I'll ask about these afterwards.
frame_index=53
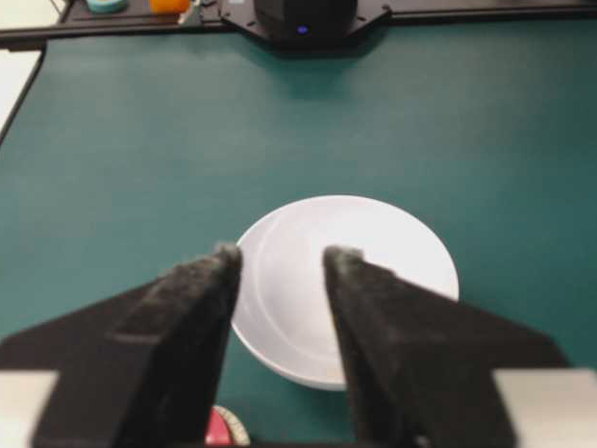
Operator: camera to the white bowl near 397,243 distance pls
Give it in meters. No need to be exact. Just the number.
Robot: 0.44
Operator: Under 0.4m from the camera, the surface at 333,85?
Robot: No.
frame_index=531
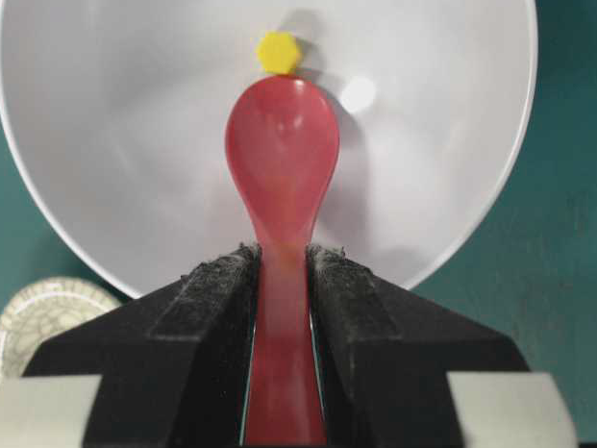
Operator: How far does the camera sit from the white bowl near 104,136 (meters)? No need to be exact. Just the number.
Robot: 0.20
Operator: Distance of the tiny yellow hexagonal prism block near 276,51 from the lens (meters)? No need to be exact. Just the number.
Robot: 0.20
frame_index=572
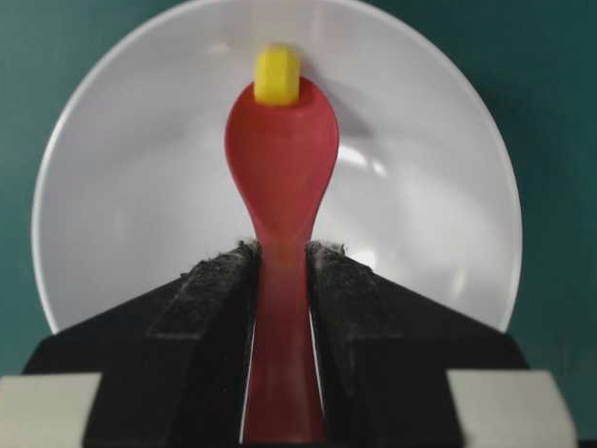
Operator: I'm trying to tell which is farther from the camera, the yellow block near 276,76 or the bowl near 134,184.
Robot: bowl
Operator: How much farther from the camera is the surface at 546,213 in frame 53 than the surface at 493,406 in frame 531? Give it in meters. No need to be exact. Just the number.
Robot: 0.45
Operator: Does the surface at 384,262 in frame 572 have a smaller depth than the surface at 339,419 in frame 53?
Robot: Yes.
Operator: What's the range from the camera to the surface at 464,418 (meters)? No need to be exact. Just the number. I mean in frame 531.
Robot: 0.07
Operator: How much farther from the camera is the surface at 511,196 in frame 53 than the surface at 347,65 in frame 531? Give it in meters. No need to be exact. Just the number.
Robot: 0.32
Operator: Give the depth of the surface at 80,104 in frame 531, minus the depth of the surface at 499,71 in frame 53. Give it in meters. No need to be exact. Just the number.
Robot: -0.47
